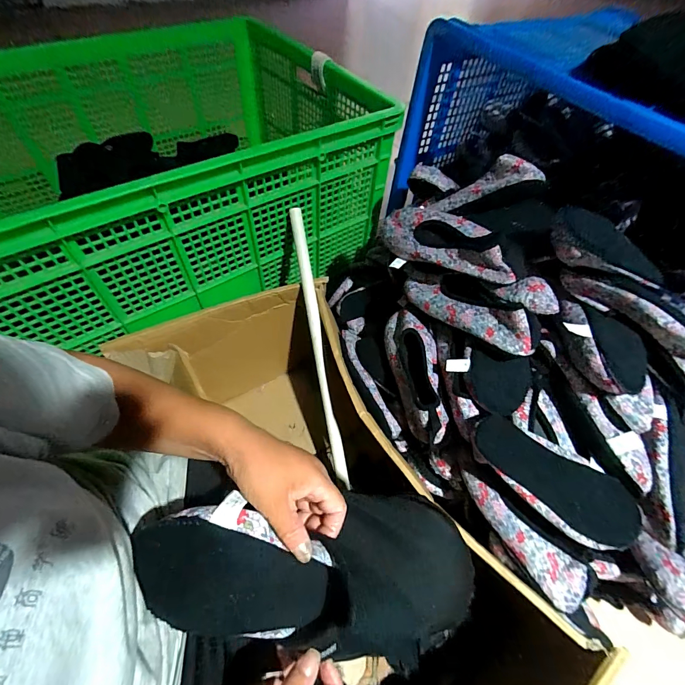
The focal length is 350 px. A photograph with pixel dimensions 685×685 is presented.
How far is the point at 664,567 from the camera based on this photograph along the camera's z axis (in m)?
0.553

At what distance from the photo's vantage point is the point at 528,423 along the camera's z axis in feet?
1.737

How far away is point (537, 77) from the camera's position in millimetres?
794

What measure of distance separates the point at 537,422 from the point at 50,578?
567 mm

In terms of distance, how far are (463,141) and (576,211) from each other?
0.444 metres

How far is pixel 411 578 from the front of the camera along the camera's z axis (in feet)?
1.076

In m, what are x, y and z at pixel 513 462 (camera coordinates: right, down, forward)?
(0.236, 0.165, 0.486)

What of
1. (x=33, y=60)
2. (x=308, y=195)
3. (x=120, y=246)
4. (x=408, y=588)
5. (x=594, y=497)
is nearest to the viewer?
(x=408, y=588)

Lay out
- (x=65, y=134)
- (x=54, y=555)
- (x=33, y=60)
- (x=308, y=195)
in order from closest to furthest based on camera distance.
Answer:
(x=54, y=555) < (x=308, y=195) < (x=33, y=60) < (x=65, y=134)

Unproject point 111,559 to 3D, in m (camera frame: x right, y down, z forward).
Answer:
(-0.160, 0.150, 0.244)

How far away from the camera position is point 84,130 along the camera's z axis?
907mm

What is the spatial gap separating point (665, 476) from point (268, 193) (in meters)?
0.774

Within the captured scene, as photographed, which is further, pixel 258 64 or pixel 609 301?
pixel 258 64

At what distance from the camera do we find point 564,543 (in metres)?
0.489

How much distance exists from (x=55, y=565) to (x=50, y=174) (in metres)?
1.103

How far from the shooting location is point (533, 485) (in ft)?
1.576

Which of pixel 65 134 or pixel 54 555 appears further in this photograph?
pixel 65 134

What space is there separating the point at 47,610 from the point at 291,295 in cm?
58.2

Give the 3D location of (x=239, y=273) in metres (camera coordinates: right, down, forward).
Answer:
(-0.216, -0.144, 0.736)

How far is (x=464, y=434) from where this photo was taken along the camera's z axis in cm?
54.1

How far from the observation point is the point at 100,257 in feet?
1.797

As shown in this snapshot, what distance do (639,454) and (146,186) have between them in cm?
78.9

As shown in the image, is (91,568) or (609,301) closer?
(91,568)
